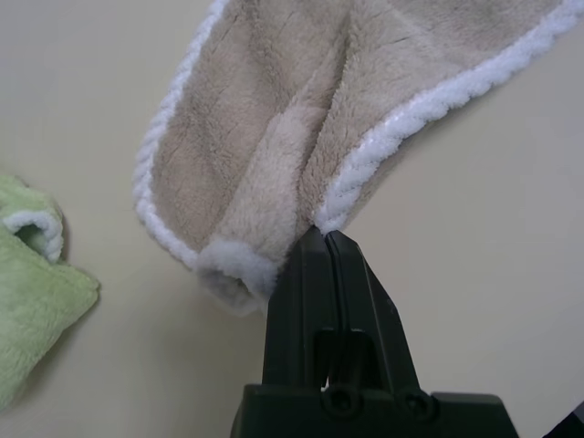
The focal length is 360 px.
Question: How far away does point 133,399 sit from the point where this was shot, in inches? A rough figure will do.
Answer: Approx. 8 inches.

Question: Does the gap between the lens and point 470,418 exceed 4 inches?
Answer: No.

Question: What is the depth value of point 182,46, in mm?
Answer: Approx. 166 millimetres.

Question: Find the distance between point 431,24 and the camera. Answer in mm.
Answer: Approx. 128 millimetres.

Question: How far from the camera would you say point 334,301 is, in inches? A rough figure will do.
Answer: Approx. 3 inches.

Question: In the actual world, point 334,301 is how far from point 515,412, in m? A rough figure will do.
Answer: Approx. 0.13 metres.

